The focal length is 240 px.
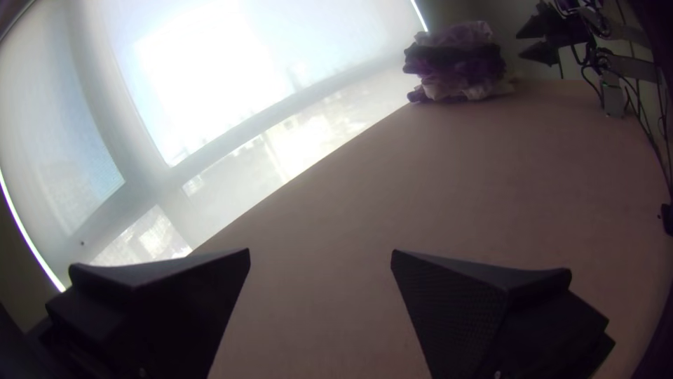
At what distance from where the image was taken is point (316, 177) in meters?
0.454

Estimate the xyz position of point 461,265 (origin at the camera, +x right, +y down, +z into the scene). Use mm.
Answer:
(46, 23, 66)

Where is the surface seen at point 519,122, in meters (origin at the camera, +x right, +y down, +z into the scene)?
(0.355, -0.128, 0.307)

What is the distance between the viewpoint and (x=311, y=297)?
22.0 centimetres

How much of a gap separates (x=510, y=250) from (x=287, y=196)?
1.181 feet

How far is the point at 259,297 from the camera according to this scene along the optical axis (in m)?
0.246

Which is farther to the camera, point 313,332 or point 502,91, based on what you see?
point 502,91

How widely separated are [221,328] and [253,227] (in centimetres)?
32.5

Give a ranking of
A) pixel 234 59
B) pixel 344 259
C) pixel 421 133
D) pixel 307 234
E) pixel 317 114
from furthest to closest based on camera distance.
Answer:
pixel 317 114, pixel 234 59, pixel 421 133, pixel 307 234, pixel 344 259

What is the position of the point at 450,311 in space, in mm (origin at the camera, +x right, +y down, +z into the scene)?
(41, 37, 61)

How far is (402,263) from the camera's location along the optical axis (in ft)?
0.320

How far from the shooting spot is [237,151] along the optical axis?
660 mm

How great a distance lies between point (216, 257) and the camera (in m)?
0.081

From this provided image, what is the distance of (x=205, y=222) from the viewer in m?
0.643

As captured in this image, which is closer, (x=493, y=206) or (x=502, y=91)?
(x=493, y=206)

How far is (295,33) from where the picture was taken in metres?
0.663

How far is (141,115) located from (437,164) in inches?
27.54

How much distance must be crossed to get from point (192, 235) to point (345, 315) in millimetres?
587

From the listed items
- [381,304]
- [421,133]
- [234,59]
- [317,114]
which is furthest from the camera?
[317,114]

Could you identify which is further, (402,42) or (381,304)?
(402,42)

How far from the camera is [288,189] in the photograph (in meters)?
0.465

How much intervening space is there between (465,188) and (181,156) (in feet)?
2.138
